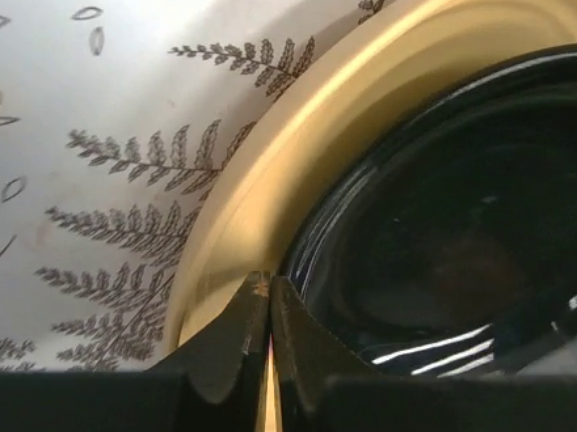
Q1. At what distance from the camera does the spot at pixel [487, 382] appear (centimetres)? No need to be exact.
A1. About 3 centimetres

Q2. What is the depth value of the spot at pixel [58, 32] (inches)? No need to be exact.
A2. About 4 inches

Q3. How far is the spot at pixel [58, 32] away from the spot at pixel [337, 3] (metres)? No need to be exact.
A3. About 0.06 metres

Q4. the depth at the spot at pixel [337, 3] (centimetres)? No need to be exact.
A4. About 12 centimetres

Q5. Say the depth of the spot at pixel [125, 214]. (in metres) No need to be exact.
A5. About 0.13 metres

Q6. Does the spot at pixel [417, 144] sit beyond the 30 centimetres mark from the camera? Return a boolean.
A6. False

